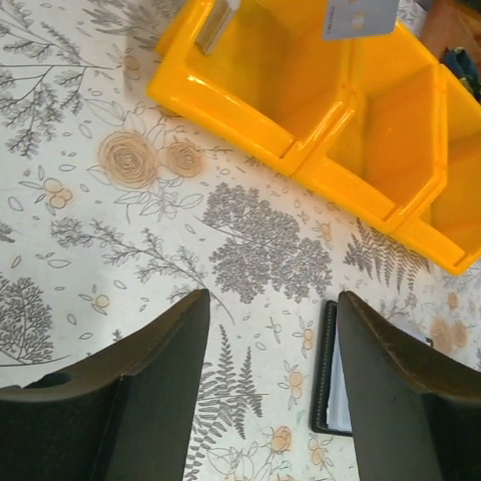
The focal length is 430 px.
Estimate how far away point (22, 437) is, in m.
0.047
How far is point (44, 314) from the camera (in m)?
0.232
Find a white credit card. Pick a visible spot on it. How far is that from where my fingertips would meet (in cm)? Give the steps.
Where the fingertips would meet: at (274, 299), depth ≈ 14.9 cm
White credit card: at (362, 24), depth ≈ 28.5 cm
Ahead = object depth - fingertip depth = 28.5 - 14.9 = 13.6 cm
Right of the fingertips ≈ 5.6 cm
Down from the fingertips ≈ -16.6 cm
Straight-line distance = √(ahead² + right² + down²) = √(13.6² + 5.6² + (-16.6)²) = 22.2 cm
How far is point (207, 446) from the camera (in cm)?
27.6
